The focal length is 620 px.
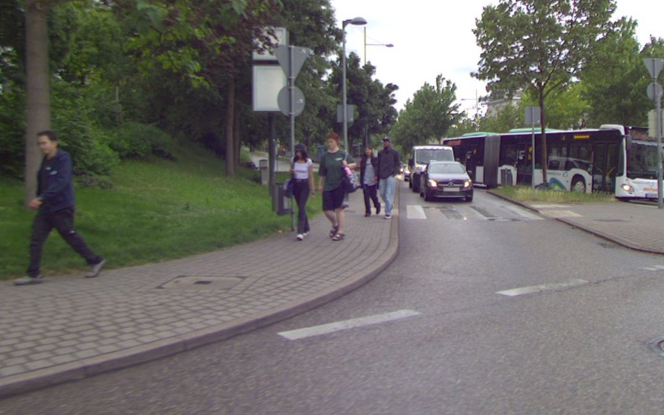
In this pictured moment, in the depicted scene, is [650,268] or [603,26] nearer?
[650,268]

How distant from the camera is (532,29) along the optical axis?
2081 cm

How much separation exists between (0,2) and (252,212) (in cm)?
655

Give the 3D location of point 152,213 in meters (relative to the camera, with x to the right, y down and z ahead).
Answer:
(-3.47, 0.09, 12.36)

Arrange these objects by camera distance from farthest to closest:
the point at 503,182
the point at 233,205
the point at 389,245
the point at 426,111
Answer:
the point at 426,111, the point at 503,182, the point at 233,205, the point at 389,245

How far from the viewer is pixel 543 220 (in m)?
14.7

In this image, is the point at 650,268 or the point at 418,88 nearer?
the point at 650,268

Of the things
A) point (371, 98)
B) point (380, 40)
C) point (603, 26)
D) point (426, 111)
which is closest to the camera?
point (603, 26)

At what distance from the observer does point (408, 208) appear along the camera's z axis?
18.3 metres

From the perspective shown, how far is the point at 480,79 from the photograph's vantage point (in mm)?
22780

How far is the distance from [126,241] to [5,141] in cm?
657

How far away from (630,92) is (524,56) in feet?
42.5

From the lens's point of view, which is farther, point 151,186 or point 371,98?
point 371,98

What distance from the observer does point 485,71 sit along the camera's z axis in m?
22.5

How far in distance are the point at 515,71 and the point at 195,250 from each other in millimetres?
16689

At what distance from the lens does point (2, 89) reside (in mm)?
14451

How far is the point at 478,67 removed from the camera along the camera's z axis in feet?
72.4

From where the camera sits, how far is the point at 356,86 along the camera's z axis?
39809mm

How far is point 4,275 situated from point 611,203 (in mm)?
17609

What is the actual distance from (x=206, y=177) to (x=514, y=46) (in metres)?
12.7

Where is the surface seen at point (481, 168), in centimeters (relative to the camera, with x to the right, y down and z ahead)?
(834, -208, 3363)

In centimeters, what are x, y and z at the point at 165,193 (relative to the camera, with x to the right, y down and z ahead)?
(-423, -36, 1615)

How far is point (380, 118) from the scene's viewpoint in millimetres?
46955
